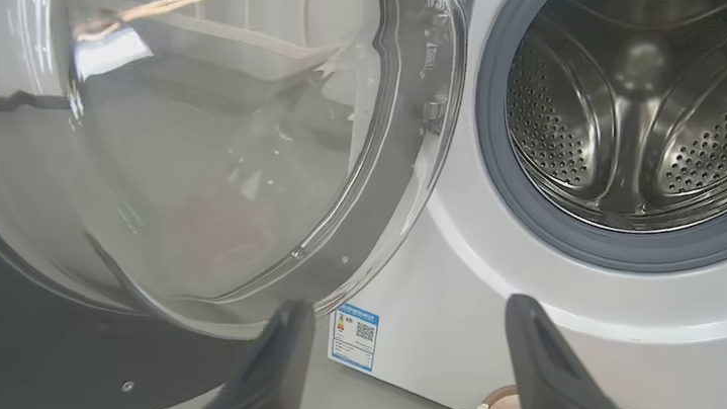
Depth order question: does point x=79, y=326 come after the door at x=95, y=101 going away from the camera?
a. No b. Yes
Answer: b
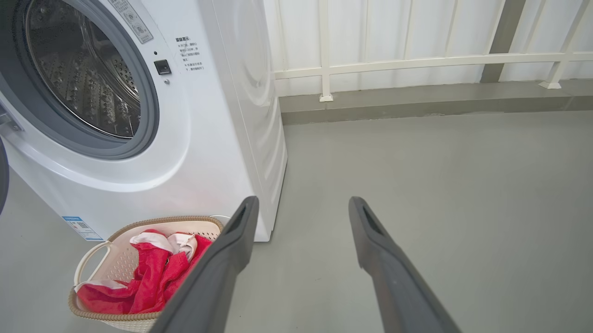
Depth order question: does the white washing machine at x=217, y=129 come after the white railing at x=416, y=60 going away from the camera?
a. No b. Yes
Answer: a
